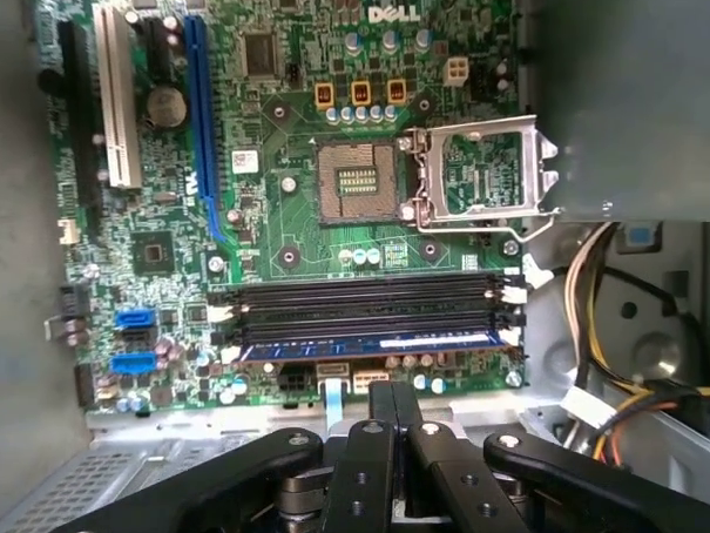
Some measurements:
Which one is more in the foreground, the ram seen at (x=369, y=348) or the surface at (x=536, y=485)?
surface at (x=536, y=485)
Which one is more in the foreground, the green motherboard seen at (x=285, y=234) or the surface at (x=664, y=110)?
surface at (x=664, y=110)
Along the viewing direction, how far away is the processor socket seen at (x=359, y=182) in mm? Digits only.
243
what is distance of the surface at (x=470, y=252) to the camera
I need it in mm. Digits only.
248
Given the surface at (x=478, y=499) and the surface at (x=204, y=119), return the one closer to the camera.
surface at (x=478, y=499)
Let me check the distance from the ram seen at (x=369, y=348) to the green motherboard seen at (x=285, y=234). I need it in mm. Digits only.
74
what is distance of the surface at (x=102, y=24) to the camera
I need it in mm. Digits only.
226
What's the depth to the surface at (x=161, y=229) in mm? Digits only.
245
